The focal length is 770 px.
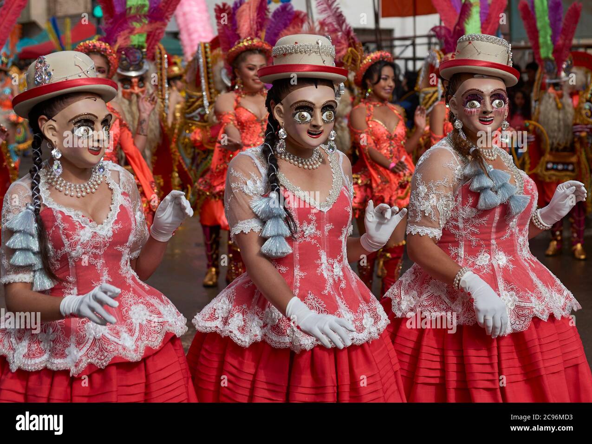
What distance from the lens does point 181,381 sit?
2.70 meters

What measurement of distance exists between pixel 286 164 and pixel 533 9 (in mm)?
5979

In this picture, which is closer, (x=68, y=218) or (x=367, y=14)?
(x=68, y=218)

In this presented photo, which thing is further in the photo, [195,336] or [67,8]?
[67,8]

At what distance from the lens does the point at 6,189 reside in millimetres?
5585

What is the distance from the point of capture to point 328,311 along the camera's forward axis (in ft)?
8.97

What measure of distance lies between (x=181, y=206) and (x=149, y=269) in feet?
1.01

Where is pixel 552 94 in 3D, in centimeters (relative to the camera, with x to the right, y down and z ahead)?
(263, -130, 783)

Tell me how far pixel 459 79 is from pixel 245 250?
1.21m

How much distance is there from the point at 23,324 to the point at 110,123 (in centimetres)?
75

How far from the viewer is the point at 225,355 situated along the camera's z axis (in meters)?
2.82

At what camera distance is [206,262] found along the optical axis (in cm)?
763

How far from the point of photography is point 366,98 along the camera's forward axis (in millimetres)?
6118

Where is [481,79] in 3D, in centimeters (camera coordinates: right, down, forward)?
(76, -58, 313)

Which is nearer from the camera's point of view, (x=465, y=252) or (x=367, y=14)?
(x=465, y=252)

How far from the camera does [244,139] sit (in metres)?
5.66

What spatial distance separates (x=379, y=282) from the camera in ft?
22.8

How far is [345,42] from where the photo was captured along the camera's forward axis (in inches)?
248

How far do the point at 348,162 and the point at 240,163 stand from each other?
497mm

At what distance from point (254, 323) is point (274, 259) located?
9.6 inches

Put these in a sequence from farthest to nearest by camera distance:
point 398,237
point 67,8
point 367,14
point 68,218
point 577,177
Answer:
1. point 67,8
2. point 367,14
3. point 577,177
4. point 398,237
5. point 68,218

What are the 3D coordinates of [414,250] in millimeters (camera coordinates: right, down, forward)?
(479, 115, 3095)

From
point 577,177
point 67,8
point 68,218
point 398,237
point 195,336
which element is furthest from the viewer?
point 67,8
